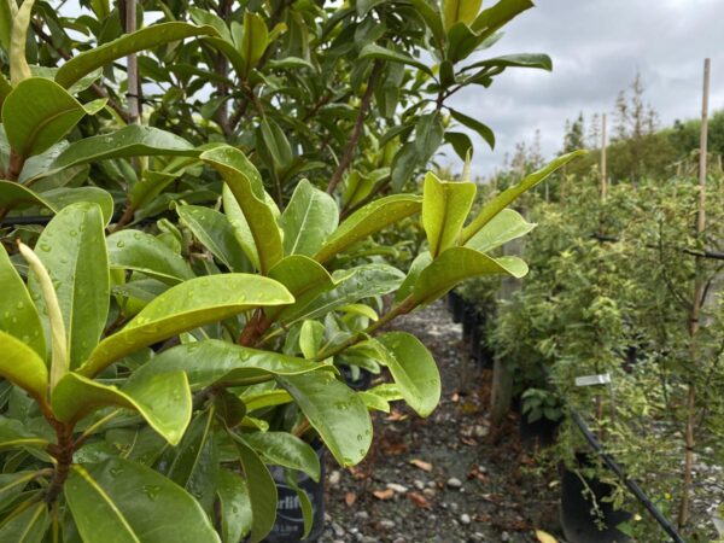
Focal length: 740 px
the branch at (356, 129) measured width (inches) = 0.5
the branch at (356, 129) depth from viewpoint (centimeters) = 102.5
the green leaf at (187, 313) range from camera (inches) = 19.5
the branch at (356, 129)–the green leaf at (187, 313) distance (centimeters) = 58.6
